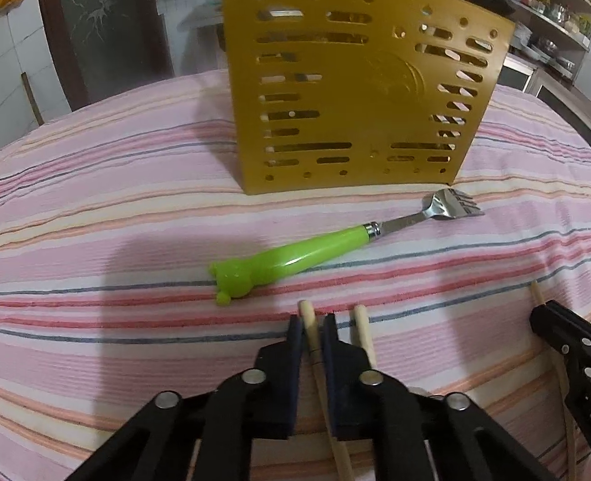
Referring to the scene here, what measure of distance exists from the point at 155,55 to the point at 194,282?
1476mm

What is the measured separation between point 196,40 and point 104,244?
842 millimetres

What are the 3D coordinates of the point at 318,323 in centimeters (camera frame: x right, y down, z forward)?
(1.0, 3.7, 12.2)

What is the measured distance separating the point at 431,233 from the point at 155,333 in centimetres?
15.9

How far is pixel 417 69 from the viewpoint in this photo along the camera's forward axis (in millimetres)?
113

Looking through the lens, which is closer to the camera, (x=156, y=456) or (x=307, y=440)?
(x=156, y=456)

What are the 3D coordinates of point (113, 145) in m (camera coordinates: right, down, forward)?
(-0.163, -0.086, 0.203)

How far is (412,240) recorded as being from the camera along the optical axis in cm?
14.8

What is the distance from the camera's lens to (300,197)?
16.7cm

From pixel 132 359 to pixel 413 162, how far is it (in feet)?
0.640

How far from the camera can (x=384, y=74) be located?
0.378 feet

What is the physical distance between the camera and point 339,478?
8.2 centimetres

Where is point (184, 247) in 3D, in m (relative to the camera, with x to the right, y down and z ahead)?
(-0.061, 0.003, 0.146)

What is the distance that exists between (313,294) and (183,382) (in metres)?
0.074

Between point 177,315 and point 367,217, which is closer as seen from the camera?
point 177,315

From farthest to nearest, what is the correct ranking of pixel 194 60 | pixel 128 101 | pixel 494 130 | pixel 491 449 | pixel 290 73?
pixel 194 60 → pixel 128 101 → pixel 494 130 → pixel 290 73 → pixel 491 449

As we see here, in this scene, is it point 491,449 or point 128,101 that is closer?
point 491,449

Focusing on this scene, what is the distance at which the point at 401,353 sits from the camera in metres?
0.114

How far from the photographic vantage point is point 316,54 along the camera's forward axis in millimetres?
106

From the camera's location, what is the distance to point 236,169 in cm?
18.1

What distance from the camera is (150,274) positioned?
136mm

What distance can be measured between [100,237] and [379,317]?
17.1 cm

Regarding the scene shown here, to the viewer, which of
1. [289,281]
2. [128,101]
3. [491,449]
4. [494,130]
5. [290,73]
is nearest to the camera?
[491,449]
